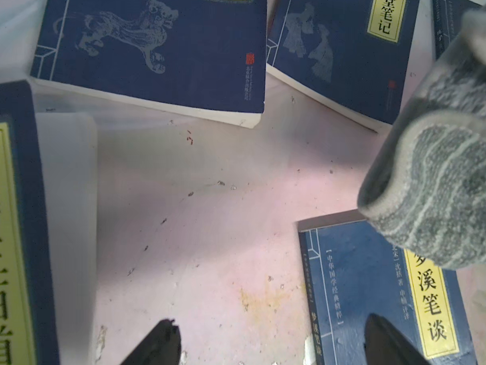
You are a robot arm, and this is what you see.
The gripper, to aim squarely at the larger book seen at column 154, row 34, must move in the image up.
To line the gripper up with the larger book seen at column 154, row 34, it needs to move 0.07 m left.
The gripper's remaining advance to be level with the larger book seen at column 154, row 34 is 0.12 m.
